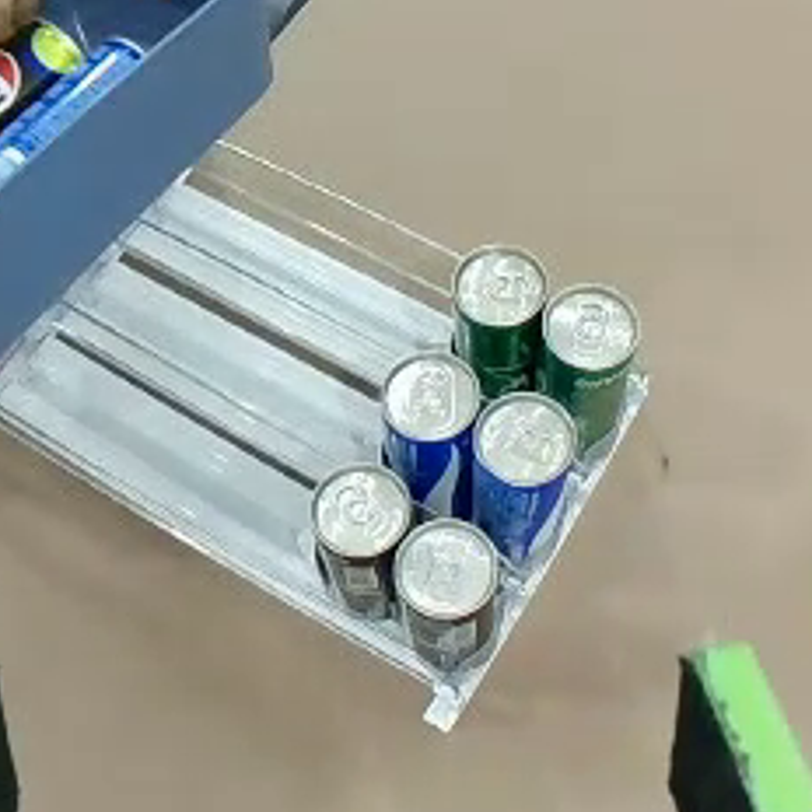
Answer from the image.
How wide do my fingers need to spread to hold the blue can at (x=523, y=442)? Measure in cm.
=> 4.6 centimeters.
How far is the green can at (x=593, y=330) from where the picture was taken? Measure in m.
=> 0.652 meters.
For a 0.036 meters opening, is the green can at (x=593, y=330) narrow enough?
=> No.
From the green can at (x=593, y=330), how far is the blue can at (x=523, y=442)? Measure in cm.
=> 7.4 centimeters.
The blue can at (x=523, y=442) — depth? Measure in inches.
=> 24.5 inches.
